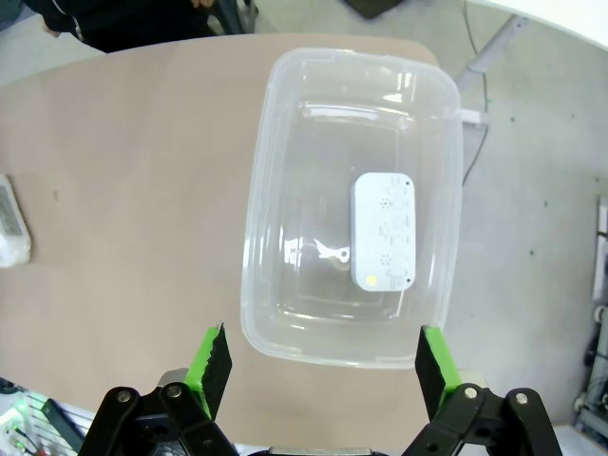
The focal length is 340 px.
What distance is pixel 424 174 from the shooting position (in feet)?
1.410

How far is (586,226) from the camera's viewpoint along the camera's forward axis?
4.341ft

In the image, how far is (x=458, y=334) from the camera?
1.355m

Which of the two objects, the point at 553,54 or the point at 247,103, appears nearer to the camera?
the point at 247,103

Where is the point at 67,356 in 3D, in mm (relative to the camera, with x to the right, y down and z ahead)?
(-387, 198, 447)

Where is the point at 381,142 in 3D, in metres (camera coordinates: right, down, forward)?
(0.101, -0.123, 0.433)

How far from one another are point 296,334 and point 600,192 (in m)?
1.842

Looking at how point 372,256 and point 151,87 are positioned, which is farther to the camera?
point 151,87

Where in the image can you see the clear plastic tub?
(261, 191)

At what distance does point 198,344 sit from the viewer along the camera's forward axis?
43.9 cm

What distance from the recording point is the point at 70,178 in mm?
449

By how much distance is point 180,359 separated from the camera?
44.0 cm

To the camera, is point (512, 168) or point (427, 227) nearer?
point (427, 227)

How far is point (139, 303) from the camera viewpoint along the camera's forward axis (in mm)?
442

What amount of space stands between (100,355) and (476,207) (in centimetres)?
142.7

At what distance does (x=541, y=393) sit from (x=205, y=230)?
1.792 m

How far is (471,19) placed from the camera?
1337 mm

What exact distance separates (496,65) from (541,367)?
1.498 meters
